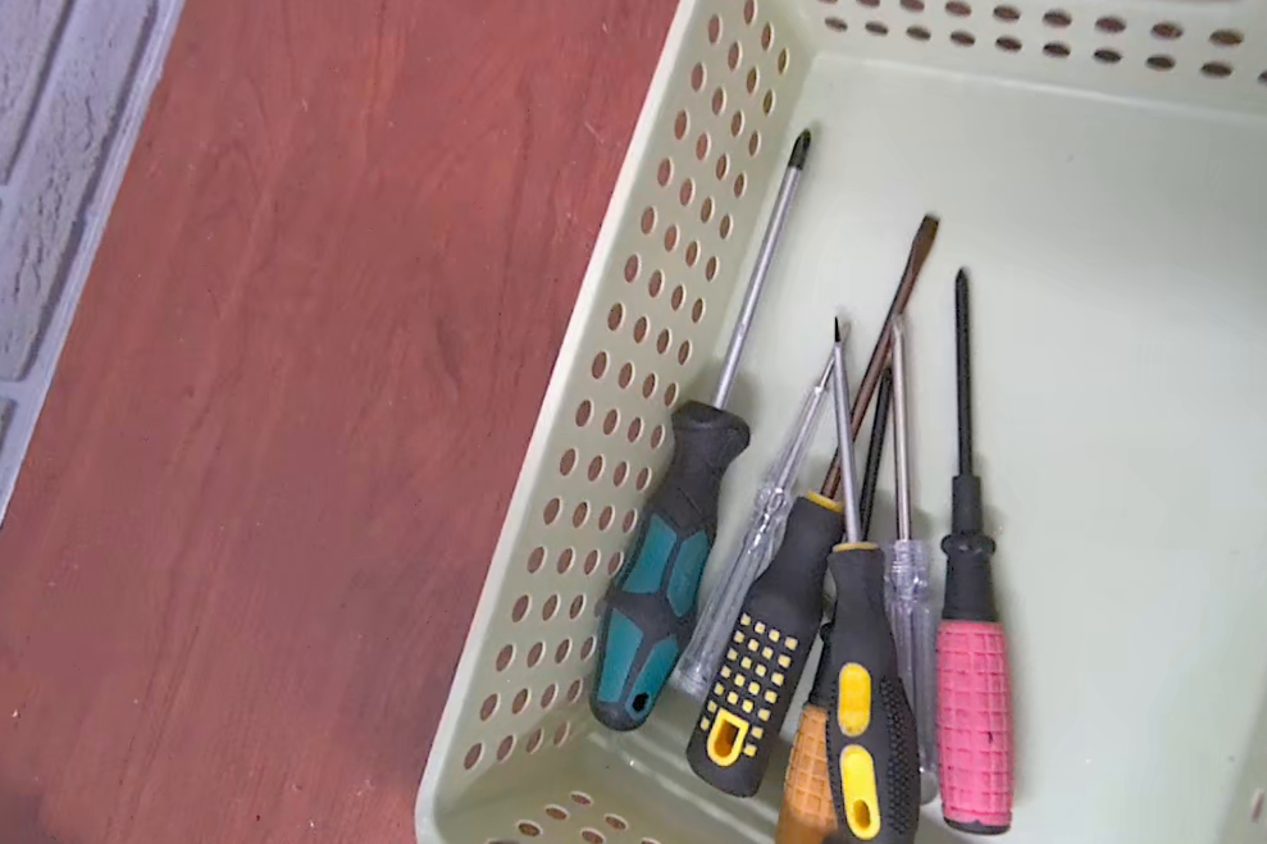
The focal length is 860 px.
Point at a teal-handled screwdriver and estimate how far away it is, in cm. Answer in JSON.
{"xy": [668, 580], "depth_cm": 29.1}
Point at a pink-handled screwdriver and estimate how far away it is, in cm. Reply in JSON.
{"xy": [971, 699], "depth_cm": 25.5}
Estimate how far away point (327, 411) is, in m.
0.408
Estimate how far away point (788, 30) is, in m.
0.306
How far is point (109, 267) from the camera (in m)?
0.493
